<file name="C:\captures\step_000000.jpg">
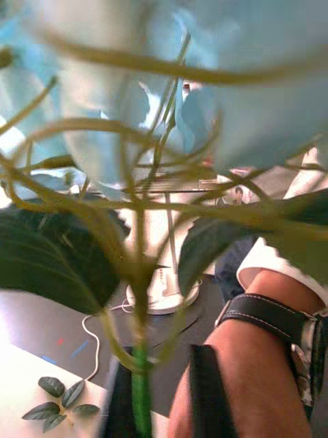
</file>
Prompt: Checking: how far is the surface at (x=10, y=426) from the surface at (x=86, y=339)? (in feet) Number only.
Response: 4.3

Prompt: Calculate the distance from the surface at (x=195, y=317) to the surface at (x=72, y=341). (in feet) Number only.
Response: 2.6

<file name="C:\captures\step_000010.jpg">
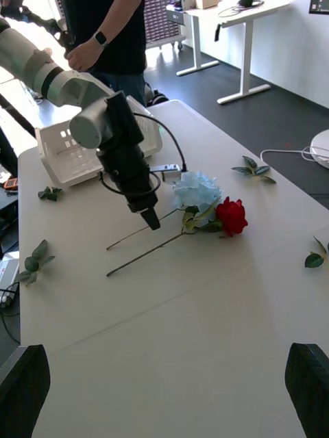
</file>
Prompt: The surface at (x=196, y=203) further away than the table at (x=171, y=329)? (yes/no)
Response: yes

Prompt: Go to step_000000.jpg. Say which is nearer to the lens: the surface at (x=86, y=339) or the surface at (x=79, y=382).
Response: surface at (x=79, y=382)

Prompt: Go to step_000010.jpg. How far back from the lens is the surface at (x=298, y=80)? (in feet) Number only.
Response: 8.2

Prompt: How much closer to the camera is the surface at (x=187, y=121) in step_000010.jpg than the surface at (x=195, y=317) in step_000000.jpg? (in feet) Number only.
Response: 2.4

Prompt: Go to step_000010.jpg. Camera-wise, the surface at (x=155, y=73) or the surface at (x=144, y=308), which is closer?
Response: surface at (x=144, y=308)

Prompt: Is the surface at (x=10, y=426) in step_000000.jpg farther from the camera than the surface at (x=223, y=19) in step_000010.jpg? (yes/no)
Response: no

